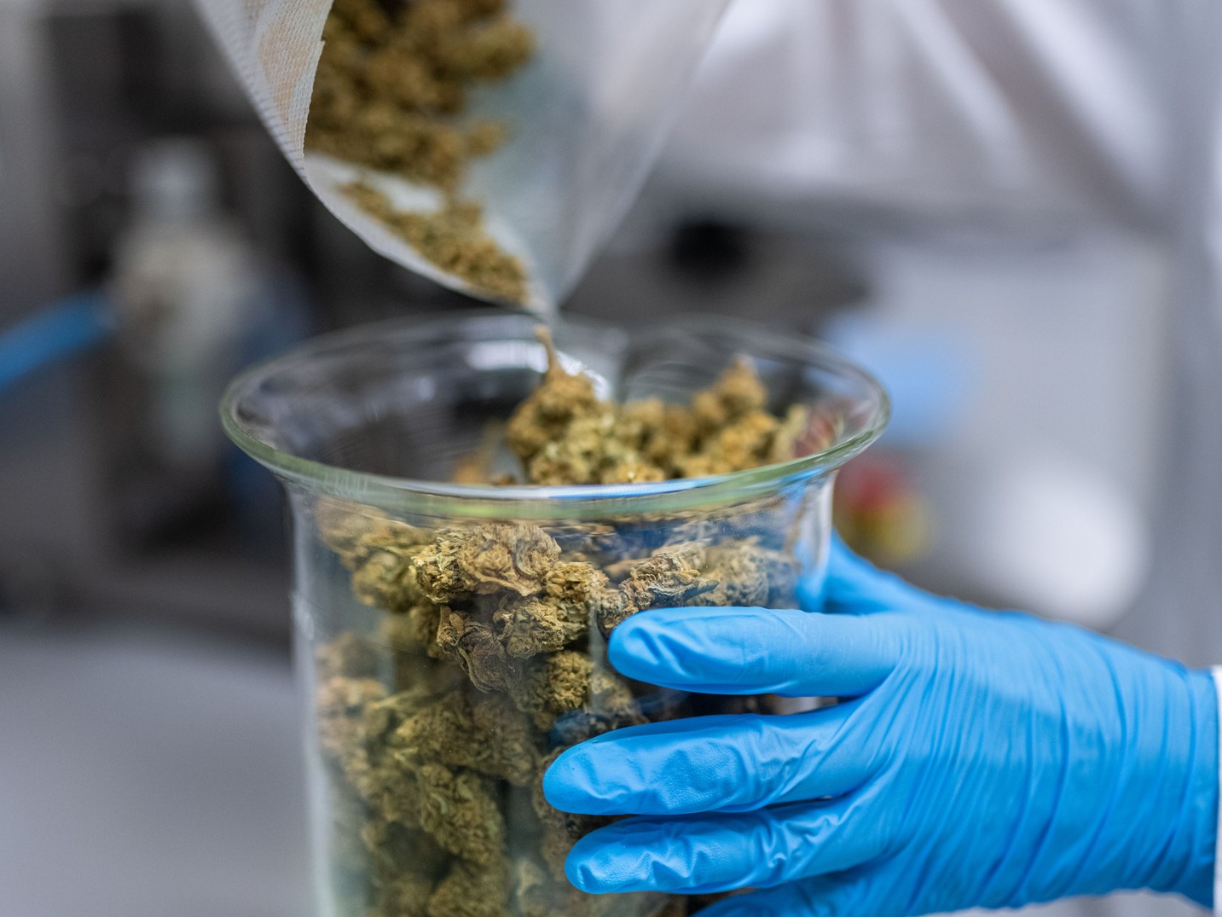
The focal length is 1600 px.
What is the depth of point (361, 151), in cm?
48.7
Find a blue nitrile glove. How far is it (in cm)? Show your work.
Location: (894, 767)
Opposite edges: (546, 786), (1213, 751)
Size in the image = sqrt((1213 - 546)^2 + (786 - 751)^2) = 668 px
True size: about 19.8 cm
Depth = focal length * true size / size in the image = 1600 * 19.8 / 668 = 47.4 cm
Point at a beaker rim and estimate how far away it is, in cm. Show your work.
Location: (558, 495)
Opposite edges: (229, 431), (883, 421)
Size in the image = sqrt((883 - 229)^2 + (431 - 421)^2) = 654 px
True size: about 16.1 cm
Depth = focal length * true size / size in the image = 1600 * 16.1 / 654 = 39.4 cm
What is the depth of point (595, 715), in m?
0.410
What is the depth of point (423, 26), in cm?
49.4
